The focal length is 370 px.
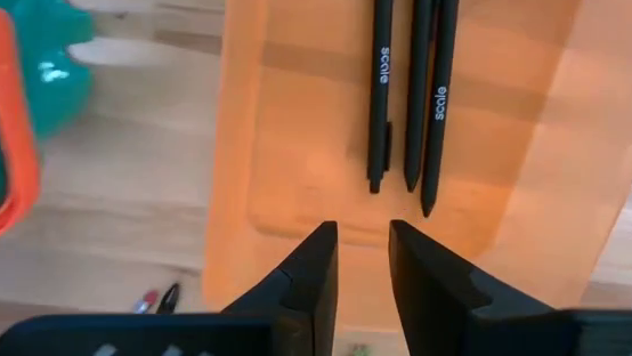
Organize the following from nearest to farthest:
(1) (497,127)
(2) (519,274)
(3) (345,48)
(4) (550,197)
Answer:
(3) (345,48) < (1) (497,127) < (4) (550,197) < (2) (519,274)

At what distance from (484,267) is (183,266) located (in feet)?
0.673

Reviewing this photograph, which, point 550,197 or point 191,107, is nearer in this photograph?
point 191,107

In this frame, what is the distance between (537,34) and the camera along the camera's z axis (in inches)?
7.92

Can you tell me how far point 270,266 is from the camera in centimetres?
24.2

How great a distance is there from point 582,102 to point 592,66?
0.021 m

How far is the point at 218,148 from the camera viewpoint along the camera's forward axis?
211 mm

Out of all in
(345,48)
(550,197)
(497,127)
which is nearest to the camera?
(345,48)

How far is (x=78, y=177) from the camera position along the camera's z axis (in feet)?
0.712

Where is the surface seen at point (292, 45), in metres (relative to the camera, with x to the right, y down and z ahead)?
(-0.012, -0.071, 0.196)

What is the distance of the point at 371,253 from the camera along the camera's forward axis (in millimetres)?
245

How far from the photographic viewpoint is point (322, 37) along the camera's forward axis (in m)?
0.196

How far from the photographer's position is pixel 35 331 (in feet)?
0.116

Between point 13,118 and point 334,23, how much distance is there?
0.472 ft

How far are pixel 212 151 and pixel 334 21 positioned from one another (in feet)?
0.321

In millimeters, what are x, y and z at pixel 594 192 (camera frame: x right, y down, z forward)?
(191, 10, 242)

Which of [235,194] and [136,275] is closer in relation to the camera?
[235,194]

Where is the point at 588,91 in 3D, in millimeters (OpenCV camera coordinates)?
(166, -53, 215)

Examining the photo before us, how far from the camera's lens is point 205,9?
0.188 meters

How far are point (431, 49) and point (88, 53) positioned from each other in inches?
7.16

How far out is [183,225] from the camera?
0.228 metres

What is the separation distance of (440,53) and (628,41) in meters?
0.117
